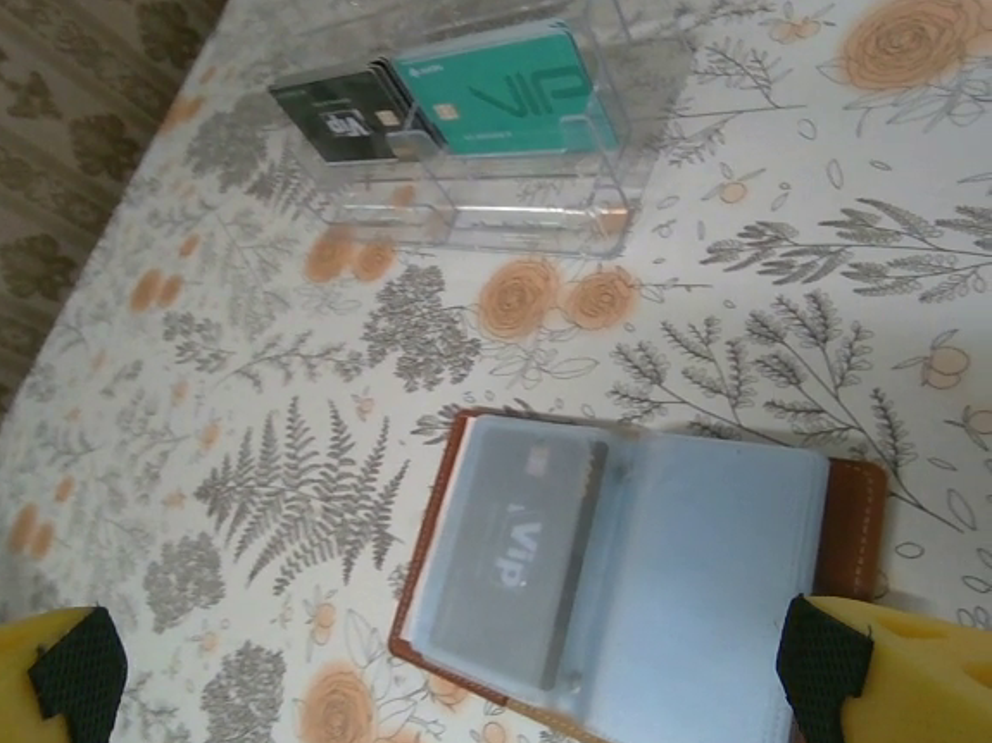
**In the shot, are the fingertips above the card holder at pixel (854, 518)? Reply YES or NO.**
NO

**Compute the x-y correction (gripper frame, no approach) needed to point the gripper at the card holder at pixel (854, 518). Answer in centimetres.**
Right: 11.5cm / down: 4.4cm

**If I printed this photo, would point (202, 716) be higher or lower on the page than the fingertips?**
Lower

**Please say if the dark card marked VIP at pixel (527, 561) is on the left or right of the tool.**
Right

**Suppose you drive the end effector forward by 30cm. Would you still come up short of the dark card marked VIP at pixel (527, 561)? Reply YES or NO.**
NO

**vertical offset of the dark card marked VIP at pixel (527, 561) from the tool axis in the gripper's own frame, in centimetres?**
Down: 8.8cm

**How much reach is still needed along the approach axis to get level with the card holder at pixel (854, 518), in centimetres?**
Approximately 8.4cm

